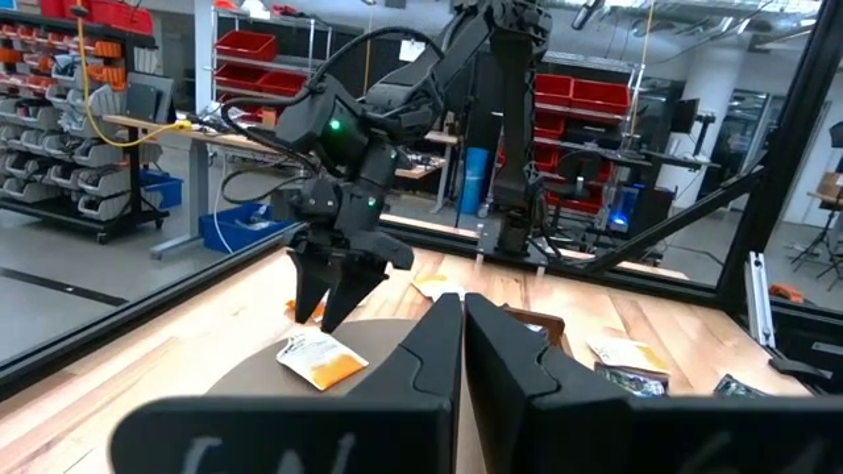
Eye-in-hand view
Q1. Robot, how far forward along the approach axis is the sachet from your fingertips?
A1. around 9.9 inches

Q2. What translation, sideways and vertical only, points the jaws at the sachet?
A2. 4.4 inches to the left; 7.4 inches down

